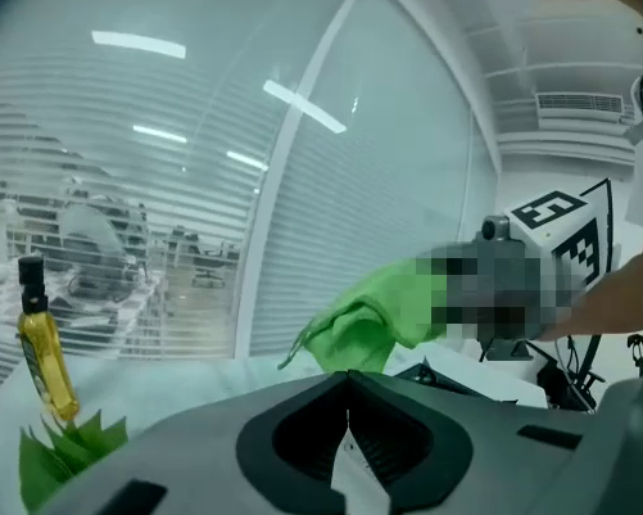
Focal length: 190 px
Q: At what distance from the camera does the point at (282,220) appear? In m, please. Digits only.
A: 0.442
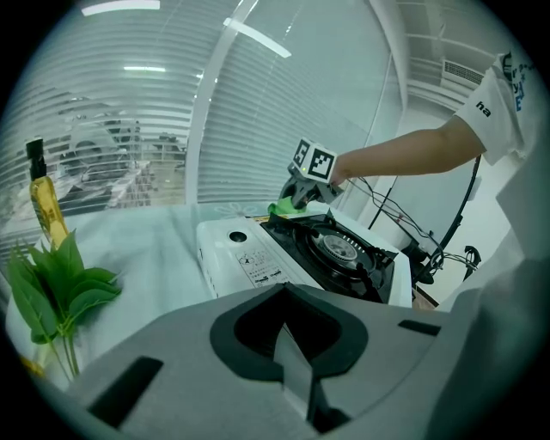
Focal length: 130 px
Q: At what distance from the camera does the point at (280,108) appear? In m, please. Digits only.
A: 0.374
